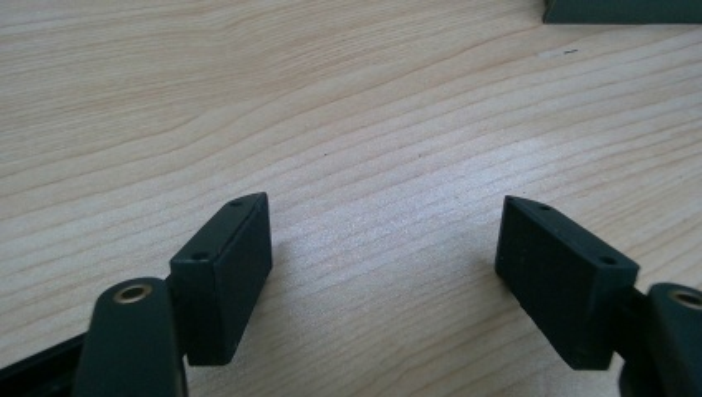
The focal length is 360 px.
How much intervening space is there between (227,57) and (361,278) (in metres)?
0.111

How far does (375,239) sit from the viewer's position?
114 mm

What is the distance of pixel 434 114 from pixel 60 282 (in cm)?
13.6

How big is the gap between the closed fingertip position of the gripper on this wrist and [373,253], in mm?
11

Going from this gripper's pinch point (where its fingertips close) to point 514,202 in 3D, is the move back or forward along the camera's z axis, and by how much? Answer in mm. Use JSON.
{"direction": "back", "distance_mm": 29}

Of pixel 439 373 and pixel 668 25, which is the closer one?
pixel 439 373

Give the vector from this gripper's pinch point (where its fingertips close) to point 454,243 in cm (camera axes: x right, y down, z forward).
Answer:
(2.2, 0.8, 0.0)

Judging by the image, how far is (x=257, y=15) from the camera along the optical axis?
0.167 meters

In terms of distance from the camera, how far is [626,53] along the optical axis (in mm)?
154

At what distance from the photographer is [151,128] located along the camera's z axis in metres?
0.134

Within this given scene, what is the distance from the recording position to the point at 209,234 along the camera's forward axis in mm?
69

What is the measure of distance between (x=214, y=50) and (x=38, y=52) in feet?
0.249

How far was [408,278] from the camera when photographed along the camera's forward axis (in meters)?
0.108

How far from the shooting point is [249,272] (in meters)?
0.075

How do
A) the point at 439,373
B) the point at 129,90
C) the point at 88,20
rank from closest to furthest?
the point at 439,373, the point at 129,90, the point at 88,20

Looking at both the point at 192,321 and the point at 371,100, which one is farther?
the point at 371,100

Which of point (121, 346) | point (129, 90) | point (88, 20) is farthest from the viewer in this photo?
point (88, 20)

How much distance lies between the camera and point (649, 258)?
10.9cm

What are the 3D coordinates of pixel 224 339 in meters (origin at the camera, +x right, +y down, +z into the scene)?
(-0.022, 0.025, 0.064)

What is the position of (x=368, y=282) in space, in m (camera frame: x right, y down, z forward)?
(0.006, 0.025, 0.107)

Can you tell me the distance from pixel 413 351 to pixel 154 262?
3.20 inches

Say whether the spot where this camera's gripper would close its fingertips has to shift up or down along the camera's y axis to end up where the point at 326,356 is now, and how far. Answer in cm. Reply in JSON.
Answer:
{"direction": "down", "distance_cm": 3.7}

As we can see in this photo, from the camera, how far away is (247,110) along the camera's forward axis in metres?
0.139

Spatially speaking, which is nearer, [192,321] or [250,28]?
[192,321]

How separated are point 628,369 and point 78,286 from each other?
13.6cm

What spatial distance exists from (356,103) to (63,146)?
4.31 inches

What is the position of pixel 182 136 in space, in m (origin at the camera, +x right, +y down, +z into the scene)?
(-0.062, -0.023, 0.132)
